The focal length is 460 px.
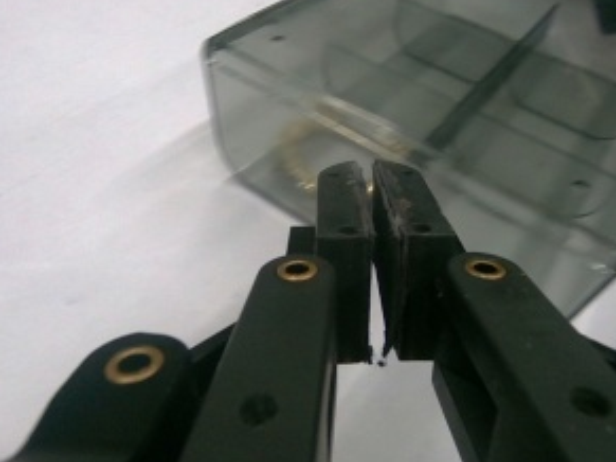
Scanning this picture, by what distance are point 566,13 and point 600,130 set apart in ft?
0.22

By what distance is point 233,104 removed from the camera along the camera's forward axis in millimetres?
141

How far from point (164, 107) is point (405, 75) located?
111 millimetres

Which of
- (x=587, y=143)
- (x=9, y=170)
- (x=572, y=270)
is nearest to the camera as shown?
(x=572, y=270)

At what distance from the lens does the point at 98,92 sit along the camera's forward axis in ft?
0.64

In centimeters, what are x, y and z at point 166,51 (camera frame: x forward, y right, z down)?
(21.7, -6.5, -8.3)

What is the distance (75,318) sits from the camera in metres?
0.13

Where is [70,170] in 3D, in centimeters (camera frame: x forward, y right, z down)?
(16.6, -8.2, -2.1)

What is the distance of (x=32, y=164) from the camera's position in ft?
0.55

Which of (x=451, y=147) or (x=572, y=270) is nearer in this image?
(x=572, y=270)

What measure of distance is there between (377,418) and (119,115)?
0.487 ft

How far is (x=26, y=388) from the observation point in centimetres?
11.8

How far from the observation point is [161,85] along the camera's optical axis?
7.88 inches

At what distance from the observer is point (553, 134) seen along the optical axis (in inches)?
7.71

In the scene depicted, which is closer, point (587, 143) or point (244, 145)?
point (244, 145)

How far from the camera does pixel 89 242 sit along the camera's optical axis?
14.7cm

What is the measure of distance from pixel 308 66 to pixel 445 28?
4.32 inches

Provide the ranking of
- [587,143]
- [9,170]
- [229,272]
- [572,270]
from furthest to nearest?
[587,143], [9,170], [229,272], [572,270]

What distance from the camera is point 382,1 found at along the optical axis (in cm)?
21.2

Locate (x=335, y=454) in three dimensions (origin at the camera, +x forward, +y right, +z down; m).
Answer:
(0.111, 0.007, 0.054)

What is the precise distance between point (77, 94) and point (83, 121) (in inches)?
0.73

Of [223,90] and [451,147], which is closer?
[223,90]

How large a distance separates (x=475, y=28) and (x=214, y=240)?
201 mm
